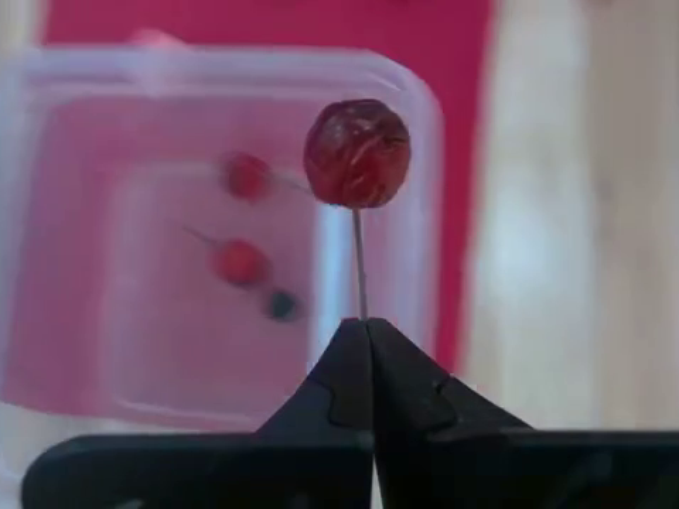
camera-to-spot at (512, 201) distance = 220 millimetres.
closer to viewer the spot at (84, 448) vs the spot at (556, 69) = The spot at (84, 448).
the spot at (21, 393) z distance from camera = 199 millimetres.
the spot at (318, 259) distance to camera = 218 millimetres.
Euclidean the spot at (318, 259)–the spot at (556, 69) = 147 millimetres.
